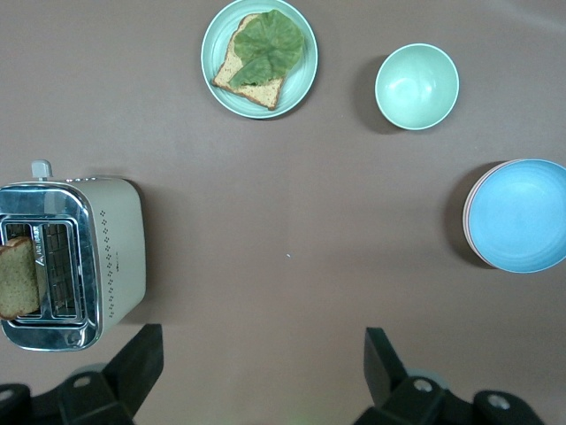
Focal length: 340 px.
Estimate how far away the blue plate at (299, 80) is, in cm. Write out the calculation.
Physical size ≈ 19.8 cm
Edges: (201, 59), (317, 59)
Apparent size = 317 - 201 = 116 px
Distance = focal length × physical size / apparent size = 340 × 19.8 / 116 = 58.0 cm
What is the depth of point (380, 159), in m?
0.619
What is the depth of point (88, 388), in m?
0.102
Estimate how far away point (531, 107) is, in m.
0.598
